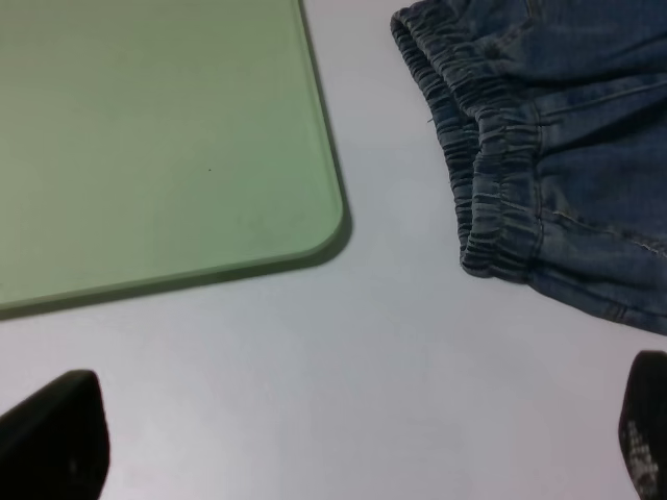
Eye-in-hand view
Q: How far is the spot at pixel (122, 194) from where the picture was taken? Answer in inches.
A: Approximately 17.3 in.
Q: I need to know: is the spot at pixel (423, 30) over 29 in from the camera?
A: No.
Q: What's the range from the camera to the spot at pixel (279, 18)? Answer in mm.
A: Approximately 522 mm.
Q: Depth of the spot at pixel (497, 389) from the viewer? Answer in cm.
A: Approximately 36.2 cm.
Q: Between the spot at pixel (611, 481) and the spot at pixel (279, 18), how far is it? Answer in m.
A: Approximately 0.409 m.
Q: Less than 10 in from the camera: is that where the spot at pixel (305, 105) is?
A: No.
